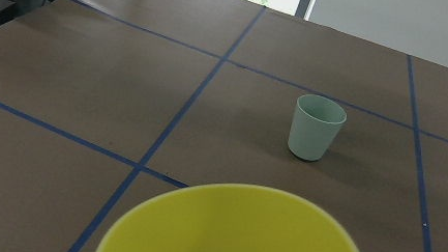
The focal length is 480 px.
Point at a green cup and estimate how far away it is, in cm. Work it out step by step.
Pixel: (320, 118)
Endpoints: (305, 160), (325, 98)
Size in pixels = √((325 − 305)² + (160 − 98)²) = 65 px
Actual size ≈ 10.5 cm
Depth = focal length × actual size / size in pixels = 480 × 10.5 / 65 = 77.5 cm
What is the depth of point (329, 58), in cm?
112.7
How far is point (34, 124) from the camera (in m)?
0.690
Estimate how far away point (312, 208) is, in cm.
21.2
